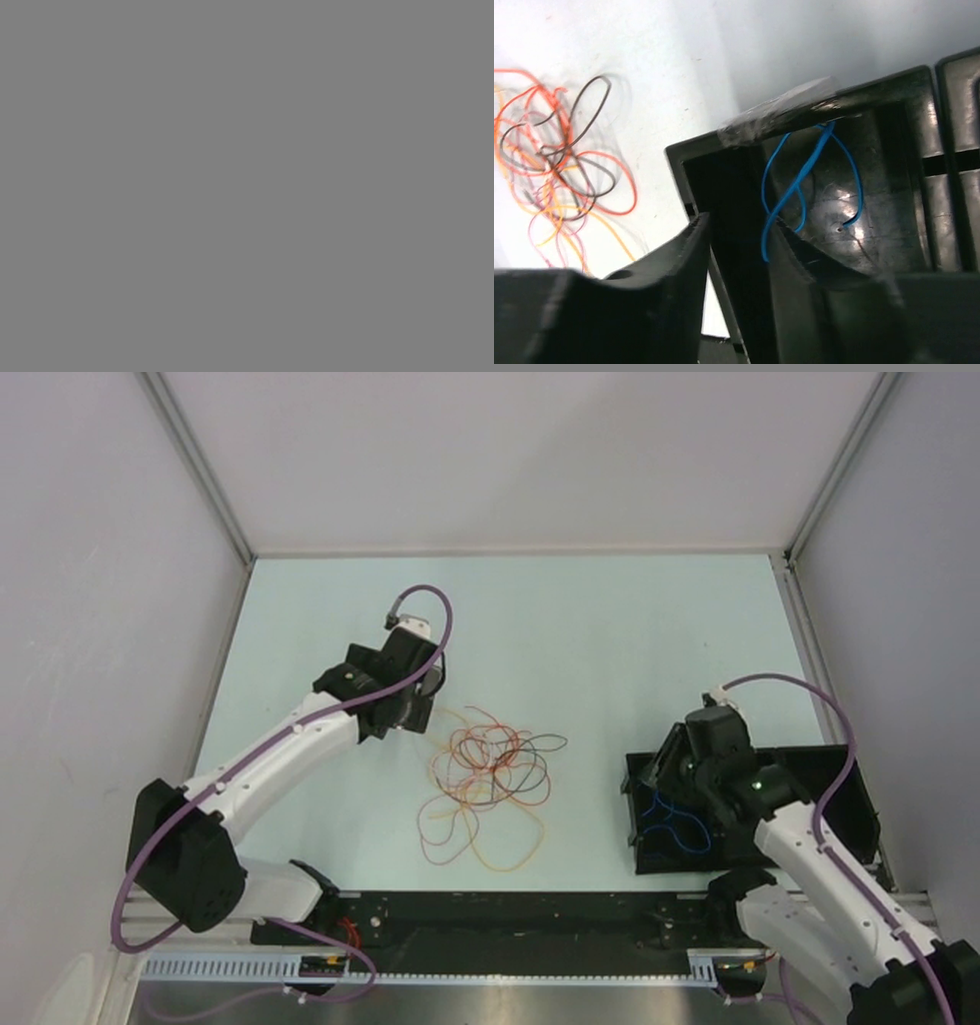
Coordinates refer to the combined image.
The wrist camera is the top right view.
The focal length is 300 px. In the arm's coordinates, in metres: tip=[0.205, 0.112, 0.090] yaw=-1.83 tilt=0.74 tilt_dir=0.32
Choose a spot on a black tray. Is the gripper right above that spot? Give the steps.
Black tray: pixel (919, 84)
Spot straight below the gripper: (786, 181)
Error right in the picture ≈ 0.071 m
Error up in the picture ≈ 0.062 m
Picture right, in the arm's axes = (cos(yaw), sin(yaw)) = (cos(-1.83), sin(-1.83)) = (-0.256, -0.967)
Picture up, in the arm's axes = (-sin(yaw), cos(yaw)) = (0.967, -0.256)
Move = error right · picture right + error up · picture up = 0.071 · (-0.256, -0.967) + 0.062 · (0.967, -0.256) = (0.042, -0.085) m
Target = tip + move = (0.205, 0.112) + (0.042, -0.085) = (0.247, 0.027) m
Length of the move = √(0.042² + (-0.085)²) = 0.095 m
Lined up (within 0.02 m)? 0.095 ≥ 0.02, so no
